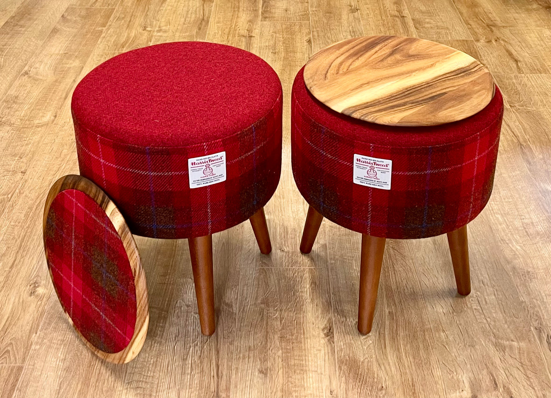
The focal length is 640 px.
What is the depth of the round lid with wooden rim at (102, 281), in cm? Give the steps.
Opposite edges: (64, 175), (127, 361)
Physical span ~ 36.8 cm
Apparent span = sqrt((127 - 64)**2 + (361 - 175)**2) = 196 px
Distance from the camera = focal length * physical span / apparent span = 640 * 36.8 / 196 = 120.2 cm
